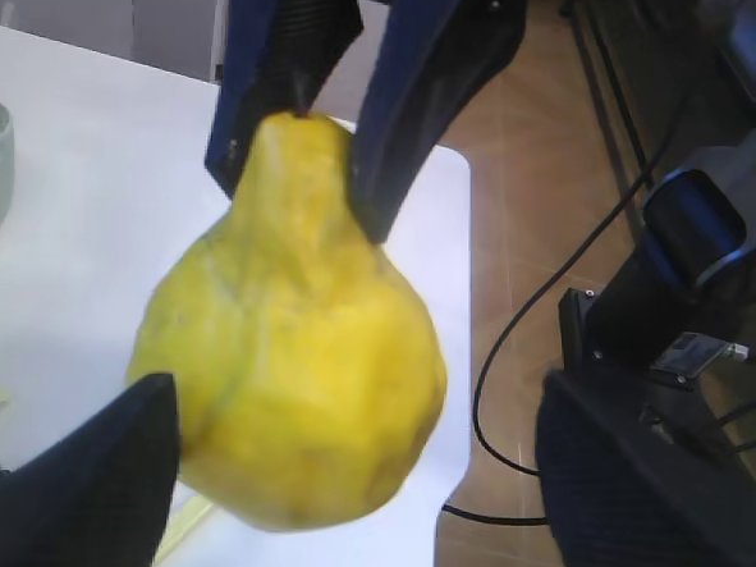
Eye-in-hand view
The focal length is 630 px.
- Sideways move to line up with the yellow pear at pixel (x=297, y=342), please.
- left: 0.012 m
